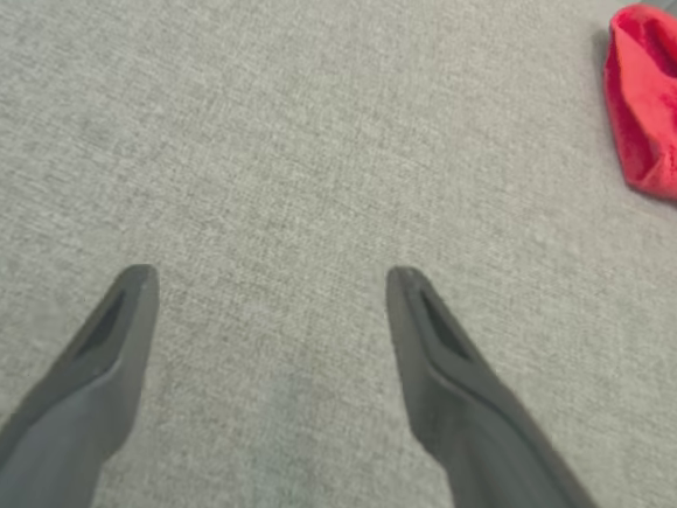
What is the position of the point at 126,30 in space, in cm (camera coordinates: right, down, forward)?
(-5.9, -6.3, 15.3)

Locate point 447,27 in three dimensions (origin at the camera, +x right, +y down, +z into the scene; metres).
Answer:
(0.042, -0.089, 0.231)

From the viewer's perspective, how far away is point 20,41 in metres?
0.14

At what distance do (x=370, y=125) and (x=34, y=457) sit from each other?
5.44 inches

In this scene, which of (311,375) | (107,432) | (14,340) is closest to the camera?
(107,432)

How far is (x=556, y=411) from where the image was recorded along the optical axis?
15.4 centimetres

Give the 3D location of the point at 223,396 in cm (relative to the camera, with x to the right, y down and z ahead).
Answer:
(-2.4, 3.0, 11.7)

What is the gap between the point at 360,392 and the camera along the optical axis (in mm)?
132

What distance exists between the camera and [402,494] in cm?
12.5

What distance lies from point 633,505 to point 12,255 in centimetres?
16.0

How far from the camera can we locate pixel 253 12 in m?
0.18

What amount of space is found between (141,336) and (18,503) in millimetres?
34

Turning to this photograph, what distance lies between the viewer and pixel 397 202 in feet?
0.54

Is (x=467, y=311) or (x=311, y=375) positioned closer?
(x=311, y=375)

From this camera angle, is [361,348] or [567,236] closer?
[361,348]

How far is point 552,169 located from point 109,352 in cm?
17.1

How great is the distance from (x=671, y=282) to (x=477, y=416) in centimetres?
15.9

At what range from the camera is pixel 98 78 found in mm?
140

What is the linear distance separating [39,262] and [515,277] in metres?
0.13

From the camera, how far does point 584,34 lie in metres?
0.29

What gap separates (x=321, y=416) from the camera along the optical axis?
125 millimetres

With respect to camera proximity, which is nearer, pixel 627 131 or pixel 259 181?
pixel 259 181

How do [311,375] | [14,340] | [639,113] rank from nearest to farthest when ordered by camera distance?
[14,340], [311,375], [639,113]
